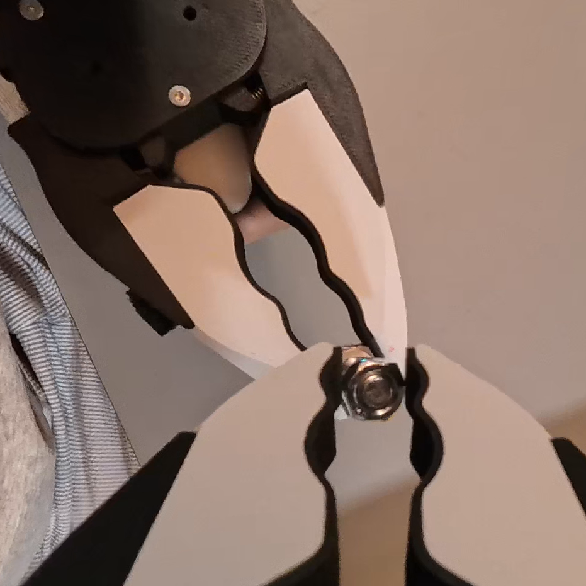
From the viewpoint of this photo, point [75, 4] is 0.166 metres away.
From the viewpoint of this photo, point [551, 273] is 0.308 metres away.
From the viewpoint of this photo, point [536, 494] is 0.073 metres away.
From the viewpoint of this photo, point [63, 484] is 0.352 metres away.
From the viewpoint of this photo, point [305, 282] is 0.302 metres away.
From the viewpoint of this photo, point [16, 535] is 0.292 metres away.
